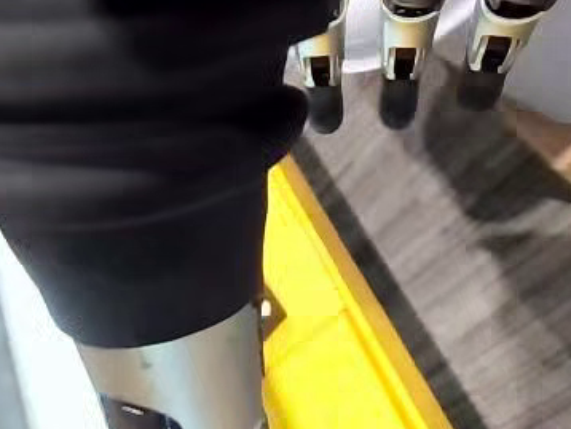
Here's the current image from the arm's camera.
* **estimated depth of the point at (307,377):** 48.4 cm
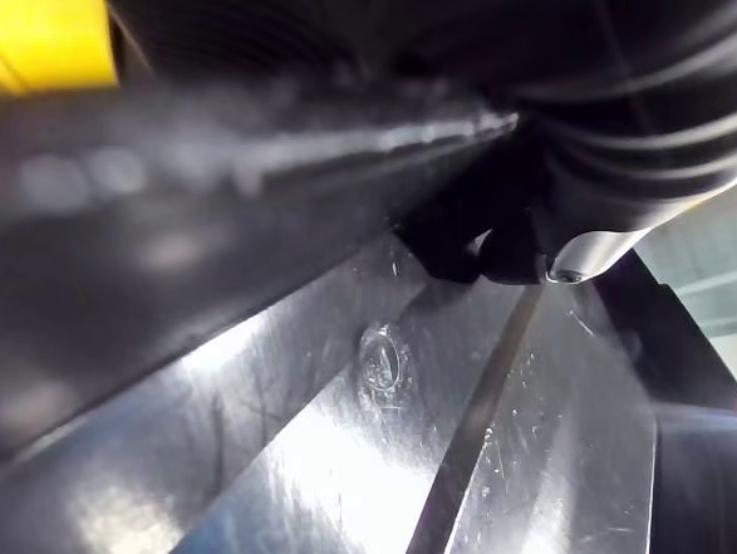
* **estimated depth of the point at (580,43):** 8.4 cm
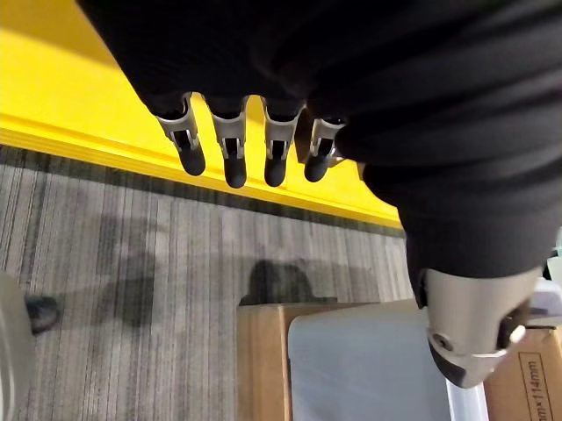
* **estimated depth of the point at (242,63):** 6.7 cm
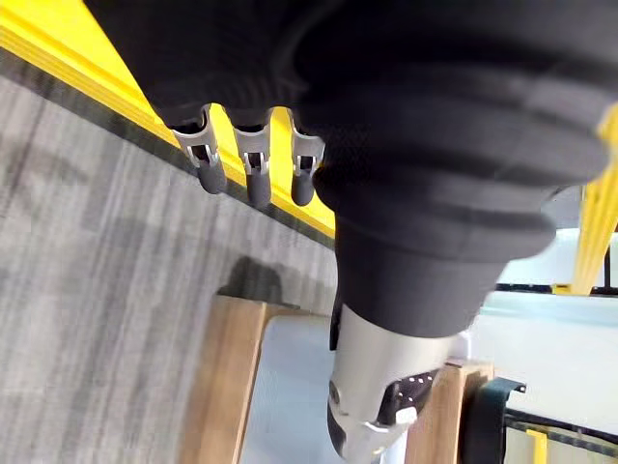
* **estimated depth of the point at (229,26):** 5.6 cm
